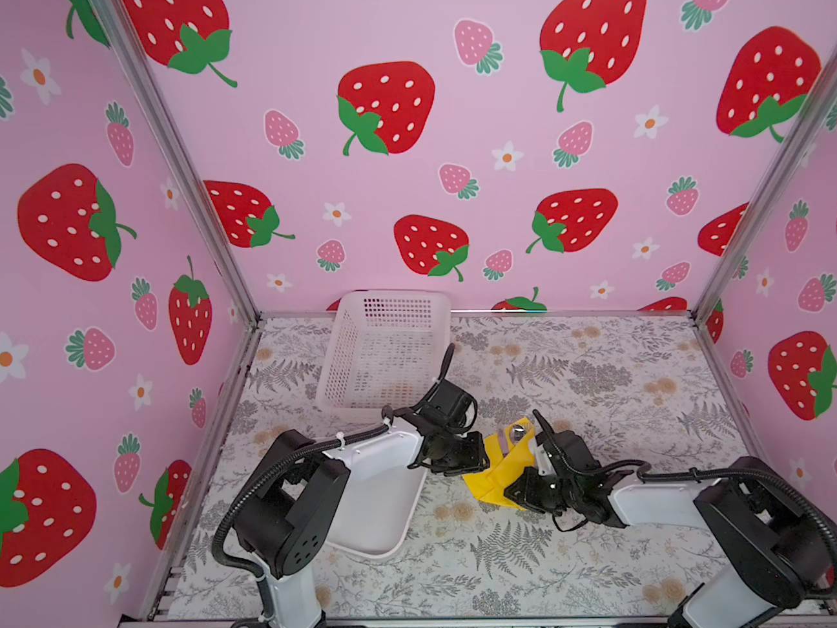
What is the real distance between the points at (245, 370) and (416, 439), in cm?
67.6
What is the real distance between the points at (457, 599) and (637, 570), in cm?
32.4
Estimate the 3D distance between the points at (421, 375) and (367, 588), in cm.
47.1
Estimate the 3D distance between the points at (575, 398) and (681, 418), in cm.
23.1
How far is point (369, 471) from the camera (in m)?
0.597
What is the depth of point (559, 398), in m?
1.077
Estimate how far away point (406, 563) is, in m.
0.848
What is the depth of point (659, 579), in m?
0.829
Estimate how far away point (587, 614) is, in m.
0.794
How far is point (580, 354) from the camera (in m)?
1.166
